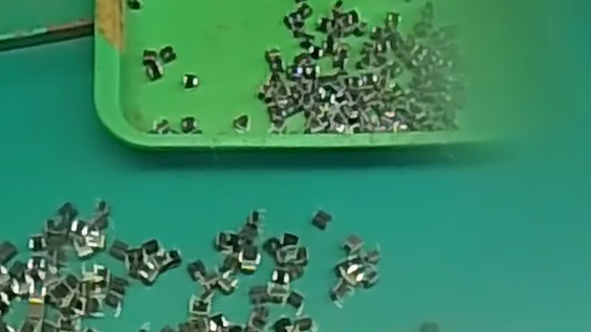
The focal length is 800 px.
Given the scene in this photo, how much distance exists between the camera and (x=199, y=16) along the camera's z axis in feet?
1.24

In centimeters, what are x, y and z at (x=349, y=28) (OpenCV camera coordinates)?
(2.5, -6.5, 38.3)

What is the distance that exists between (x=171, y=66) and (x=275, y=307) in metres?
0.12

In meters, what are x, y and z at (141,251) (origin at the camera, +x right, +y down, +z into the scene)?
(-0.060, 0.034, 0.310)

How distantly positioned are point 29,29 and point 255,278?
15.8 centimetres

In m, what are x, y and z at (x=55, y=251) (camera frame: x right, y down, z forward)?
(-0.093, 0.033, 0.303)

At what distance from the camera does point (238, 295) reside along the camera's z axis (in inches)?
12.13

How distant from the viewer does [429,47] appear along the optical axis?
388 millimetres

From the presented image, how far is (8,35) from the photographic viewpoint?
0.36 meters

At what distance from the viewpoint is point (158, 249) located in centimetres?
31.2

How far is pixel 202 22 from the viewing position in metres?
0.38

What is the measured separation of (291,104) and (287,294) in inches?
3.56

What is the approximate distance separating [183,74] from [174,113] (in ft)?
0.07

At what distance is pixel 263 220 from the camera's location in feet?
1.07

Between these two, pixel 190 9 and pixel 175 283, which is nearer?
pixel 175 283

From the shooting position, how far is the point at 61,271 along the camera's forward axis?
29.9 centimetres

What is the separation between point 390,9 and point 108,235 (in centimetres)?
17.8

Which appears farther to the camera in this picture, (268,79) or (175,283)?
(268,79)

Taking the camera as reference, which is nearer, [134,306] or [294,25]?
[134,306]

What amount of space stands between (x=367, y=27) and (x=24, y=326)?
208mm

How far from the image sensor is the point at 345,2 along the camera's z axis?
0.39 m
